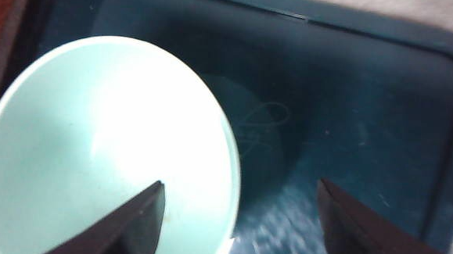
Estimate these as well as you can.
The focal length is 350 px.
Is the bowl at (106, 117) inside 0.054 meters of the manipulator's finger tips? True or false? false
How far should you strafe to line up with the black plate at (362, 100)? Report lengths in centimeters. right: 6.1 centimeters
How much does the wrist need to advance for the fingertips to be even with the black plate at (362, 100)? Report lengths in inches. ~2.4 inches
